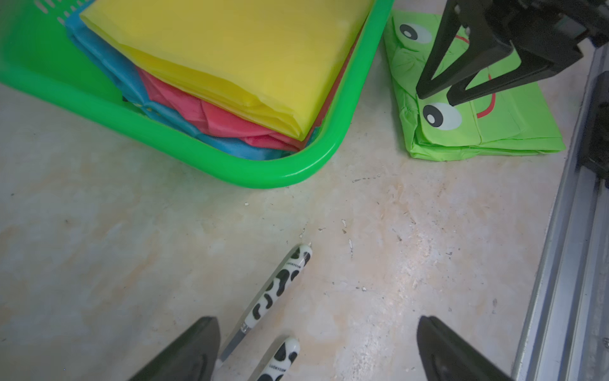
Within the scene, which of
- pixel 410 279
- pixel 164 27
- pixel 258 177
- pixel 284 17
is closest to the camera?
pixel 258 177

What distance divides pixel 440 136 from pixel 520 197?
12.7 cm

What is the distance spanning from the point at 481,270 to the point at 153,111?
1.187 ft

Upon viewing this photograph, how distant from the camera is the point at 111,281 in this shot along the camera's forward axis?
179 millimetres

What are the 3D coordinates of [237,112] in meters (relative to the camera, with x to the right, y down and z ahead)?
(-0.060, -0.066, 0.175)

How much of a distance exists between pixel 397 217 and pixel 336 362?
14.1cm

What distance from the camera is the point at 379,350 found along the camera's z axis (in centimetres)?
18.9

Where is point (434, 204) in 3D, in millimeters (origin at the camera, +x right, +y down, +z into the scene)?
(140, 6, 241)

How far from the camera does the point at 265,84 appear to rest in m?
0.161

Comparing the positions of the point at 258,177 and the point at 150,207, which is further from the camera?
the point at 150,207

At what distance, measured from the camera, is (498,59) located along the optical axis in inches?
5.74

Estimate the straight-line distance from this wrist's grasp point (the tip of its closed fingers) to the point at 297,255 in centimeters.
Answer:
10.4

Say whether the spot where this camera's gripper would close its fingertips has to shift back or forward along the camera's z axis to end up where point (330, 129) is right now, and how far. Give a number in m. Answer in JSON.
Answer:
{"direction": "forward", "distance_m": 0.047}

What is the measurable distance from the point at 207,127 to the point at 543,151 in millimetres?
405

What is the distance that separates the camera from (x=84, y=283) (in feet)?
0.580

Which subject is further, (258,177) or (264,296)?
(264,296)

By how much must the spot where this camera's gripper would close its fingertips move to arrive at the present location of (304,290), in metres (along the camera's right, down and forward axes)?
(-0.005, 0.028, 0.100)

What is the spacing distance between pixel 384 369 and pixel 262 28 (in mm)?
291

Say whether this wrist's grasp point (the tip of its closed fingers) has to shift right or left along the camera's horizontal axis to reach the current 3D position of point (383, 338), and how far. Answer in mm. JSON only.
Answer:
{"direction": "right", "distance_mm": 66}

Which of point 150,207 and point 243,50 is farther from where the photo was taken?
point 150,207

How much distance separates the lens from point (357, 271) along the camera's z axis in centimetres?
20.7

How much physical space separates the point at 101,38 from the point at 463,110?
0.370m

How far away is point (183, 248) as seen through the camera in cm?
19.4

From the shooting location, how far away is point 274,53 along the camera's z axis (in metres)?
0.172

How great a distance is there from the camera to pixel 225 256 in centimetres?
19.6

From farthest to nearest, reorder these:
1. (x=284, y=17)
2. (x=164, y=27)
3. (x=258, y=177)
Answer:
1. (x=284, y=17)
2. (x=164, y=27)
3. (x=258, y=177)

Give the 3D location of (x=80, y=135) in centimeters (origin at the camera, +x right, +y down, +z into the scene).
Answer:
(-23.1, -6.0, 21.3)
